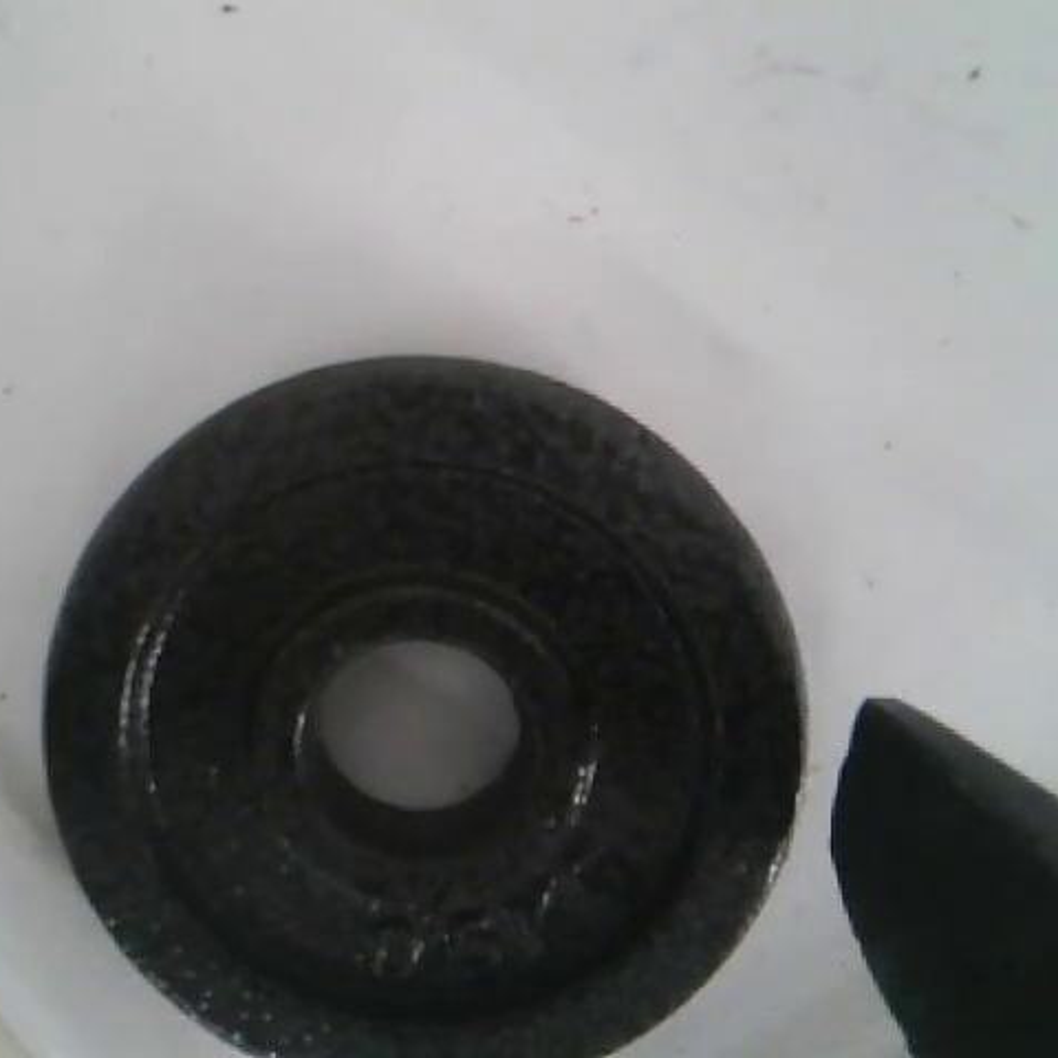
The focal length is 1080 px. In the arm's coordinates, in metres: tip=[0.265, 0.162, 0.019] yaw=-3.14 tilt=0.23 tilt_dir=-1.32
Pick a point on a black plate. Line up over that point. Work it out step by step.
Black plate: pixel (646, 640)
Going straight down, the gripper lands at: (424, 702)
Gap right in the picture ≈ 0.026 m
Gap up in the picture ≈ 0.012 m
Picture right, in the arm's axes = (cos(yaw), sin(yaw)) = (cos(-3.14), sin(-3.14)) = (-1.000, -0.002)
Picture up, in the arm's axes = (-sin(yaw), cos(yaw)) = (0.002, -1.000)
Move = gap right × picture right + gap up × picture up = 0.026 × (-1.000, -0.002) + 0.012 × (0.002, -1.000) = (-0.026, -0.012) m
Goal = tip + move = (0.265, 0.162) + (-0.026, -0.012) = (0.239, 0.150) m
Length of the move = √((-0.026)² + (-0.012)²) = 0.029 m
Lined up to begin with (within 0.02 m)? 0.029 ≥ 0.02, so no
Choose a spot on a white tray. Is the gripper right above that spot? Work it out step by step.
White tray: pixel (384, 179)
Going straight down, the gripper lands at: (424, 702)
Gap right in the picture ≈ -0.007 m
Gap up in the picture ≈ 0.066 m
Picture right, in the arm's axes = (cos(yaw), sin(yaw)) = (cos(-3.14), sin(-3.14)) = (-1.000, -0.002)
Picture up, in the arm's axes = (-sin(yaw), cos(yaw)) = (0.002, -1.000)
Move = gap right × picture right + gap up × picture up = -0.007 × (-1.000, -0.002) + 0.066 × (0.002, -1.000) = (0.007, -0.066) m
Goal = tip + move = (0.265, 0.162) + (0.007, -0.066) = (0.272, 0.096) m
Length of the move = √(0.007² + (-0.066)²) = 0.066 m
Lined up (within 0.02 m)? 0.066 ≥ 0.02, so no
